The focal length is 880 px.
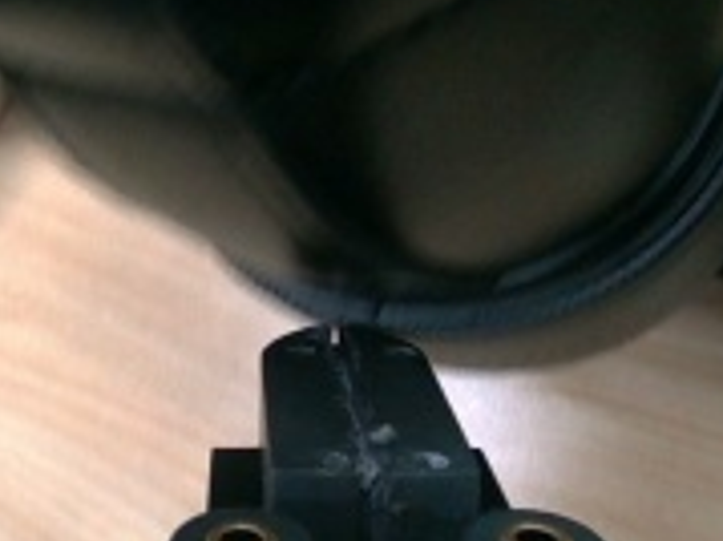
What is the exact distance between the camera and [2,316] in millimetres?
312

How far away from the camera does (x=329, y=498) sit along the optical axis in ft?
0.258

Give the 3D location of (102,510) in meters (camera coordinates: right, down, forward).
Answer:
(-0.078, 0.073, 0.254)

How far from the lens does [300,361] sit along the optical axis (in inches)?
4.24

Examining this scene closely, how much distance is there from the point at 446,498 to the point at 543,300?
1.68 inches

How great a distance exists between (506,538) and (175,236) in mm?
238

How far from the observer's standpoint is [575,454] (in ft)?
0.696

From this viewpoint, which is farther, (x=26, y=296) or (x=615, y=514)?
(x=26, y=296)

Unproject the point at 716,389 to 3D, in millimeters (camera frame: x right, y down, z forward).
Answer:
(81, 28, 208)

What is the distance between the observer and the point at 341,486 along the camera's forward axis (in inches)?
3.11

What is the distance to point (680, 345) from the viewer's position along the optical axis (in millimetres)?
217

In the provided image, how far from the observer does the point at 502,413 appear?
22.4 cm

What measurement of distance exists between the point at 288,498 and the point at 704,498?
0.484 ft

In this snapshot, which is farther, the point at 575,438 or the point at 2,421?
the point at 2,421

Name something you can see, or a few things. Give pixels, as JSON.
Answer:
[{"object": "dark shoe", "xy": [381, 94]}]

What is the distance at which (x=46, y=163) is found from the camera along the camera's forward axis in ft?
1.129

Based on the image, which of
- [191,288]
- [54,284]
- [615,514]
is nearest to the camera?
[615,514]
